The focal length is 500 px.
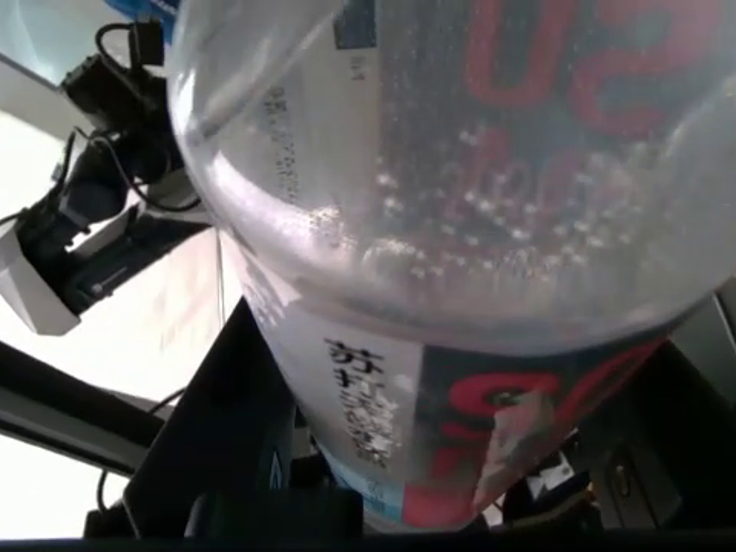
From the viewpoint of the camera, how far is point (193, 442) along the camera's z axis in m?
0.075

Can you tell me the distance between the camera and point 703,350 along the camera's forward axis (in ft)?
3.213

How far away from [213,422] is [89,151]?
479mm

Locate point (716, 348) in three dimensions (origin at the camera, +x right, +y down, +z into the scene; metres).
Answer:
(0.688, 0.144, 0.963)

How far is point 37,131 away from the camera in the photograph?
1684mm

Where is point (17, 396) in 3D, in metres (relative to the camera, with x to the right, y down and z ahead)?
(-0.172, 0.059, 0.247)

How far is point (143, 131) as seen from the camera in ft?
1.480

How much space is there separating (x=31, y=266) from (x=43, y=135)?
1.477 m

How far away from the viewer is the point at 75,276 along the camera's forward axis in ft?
1.749

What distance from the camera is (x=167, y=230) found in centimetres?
51.5

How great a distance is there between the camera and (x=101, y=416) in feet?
0.918

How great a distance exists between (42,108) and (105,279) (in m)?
1.477

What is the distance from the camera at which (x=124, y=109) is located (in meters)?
0.439

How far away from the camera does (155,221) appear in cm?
50.6

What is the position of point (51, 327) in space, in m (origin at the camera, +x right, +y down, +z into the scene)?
(-0.343, 0.056, 0.547)
